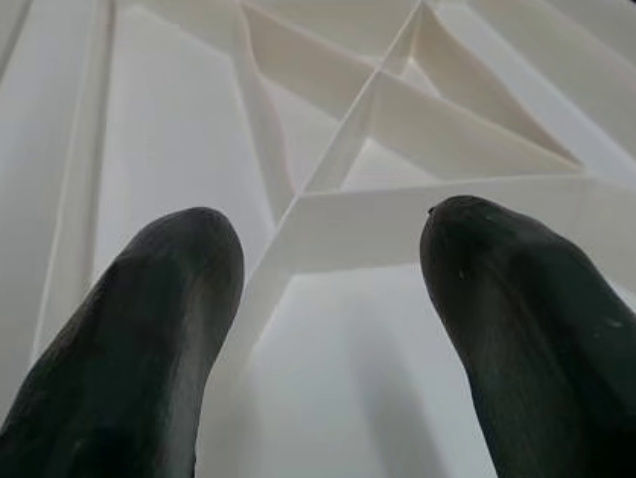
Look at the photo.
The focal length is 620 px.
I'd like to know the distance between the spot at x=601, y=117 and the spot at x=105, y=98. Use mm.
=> Somewhere around 206 mm.
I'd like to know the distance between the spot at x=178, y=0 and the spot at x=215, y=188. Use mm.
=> Somewhere around 125 mm.
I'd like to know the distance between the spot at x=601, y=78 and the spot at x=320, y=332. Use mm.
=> Somewhere around 194 mm.
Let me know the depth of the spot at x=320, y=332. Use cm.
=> That's 15.7 cm.
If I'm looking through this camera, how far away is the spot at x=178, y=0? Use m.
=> I'd say 0.279 m.
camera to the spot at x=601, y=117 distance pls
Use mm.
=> 266 mm.
